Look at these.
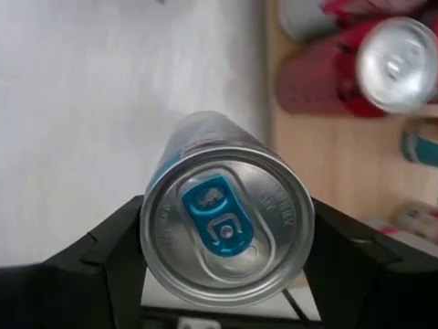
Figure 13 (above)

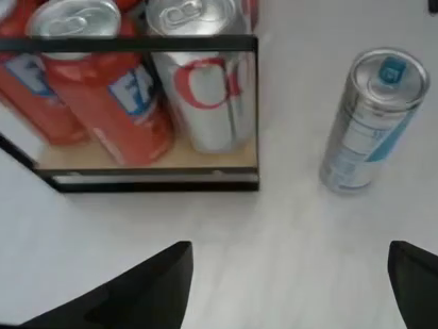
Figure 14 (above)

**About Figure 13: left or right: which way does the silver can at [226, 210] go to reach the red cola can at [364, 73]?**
right

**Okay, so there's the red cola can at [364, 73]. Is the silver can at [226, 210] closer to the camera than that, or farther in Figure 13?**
closer

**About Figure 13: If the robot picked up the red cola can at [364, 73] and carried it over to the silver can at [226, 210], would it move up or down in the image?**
down

